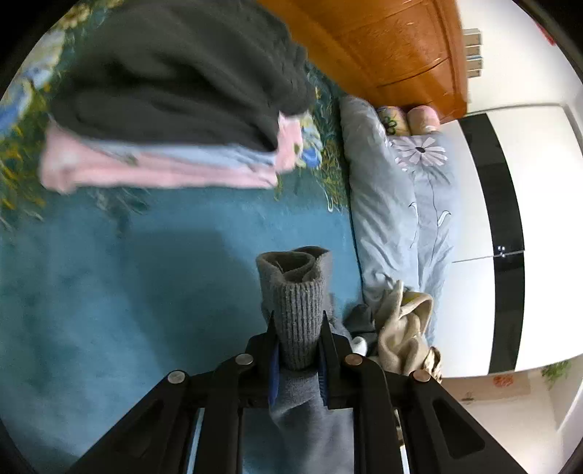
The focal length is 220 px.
Point [252, 188] sits 30.2 cm from the camera.
The bed near [109, 310] sits 14.3 cm from the camera.
Point [216, 80] sits 11.1 cm from the camera.
Point [282, 201] sits 34.9 cm from the camera.
Point [115, 271] sits 15.3 cm from the camera.
